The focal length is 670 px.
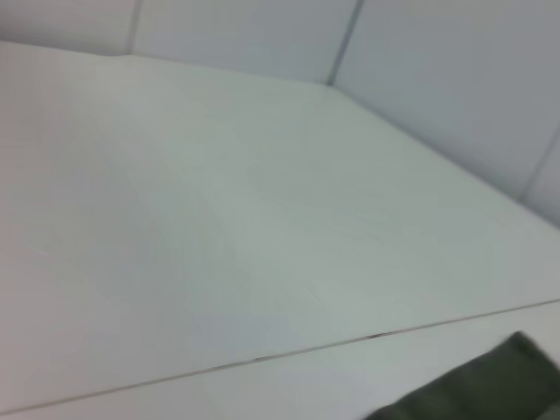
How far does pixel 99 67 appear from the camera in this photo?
836 mm

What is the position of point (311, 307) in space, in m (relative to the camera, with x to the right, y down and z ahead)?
(0.024, 0.073, 0.501)

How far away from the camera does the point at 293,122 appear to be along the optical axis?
3.011 feet

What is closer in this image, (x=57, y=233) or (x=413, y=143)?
(x=57, y=233)

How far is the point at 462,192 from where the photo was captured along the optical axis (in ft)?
2.949

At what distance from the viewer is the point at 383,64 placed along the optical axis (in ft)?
3.667

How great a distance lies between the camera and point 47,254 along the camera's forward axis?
448 mm

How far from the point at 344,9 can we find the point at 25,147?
694 mm

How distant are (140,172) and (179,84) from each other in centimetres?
31.1

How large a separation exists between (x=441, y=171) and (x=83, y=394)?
27.71 inches

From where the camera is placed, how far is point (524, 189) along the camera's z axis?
963 mm

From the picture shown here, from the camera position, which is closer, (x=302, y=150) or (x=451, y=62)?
(x=302, y=150)

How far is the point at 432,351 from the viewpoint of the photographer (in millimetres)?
504

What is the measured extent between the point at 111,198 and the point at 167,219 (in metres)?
0.048

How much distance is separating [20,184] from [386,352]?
1.004ft

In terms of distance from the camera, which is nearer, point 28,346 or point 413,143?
point 28,346

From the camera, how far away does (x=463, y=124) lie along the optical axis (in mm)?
1024

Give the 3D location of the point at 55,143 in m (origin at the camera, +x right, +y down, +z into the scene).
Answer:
(-0.203, -0.060, 0.605)

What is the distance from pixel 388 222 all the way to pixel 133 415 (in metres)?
0.420

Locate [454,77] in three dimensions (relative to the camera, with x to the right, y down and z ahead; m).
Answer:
(0.261, -0.198, 1.031)

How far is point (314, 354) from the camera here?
44.8 cm

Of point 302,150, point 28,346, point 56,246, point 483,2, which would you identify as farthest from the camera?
point 483,2

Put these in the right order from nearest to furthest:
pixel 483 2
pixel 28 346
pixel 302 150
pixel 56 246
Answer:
1. pixel 28 346
2. pixel 56 246
3. pixel 302 150
4. pixel 483 2
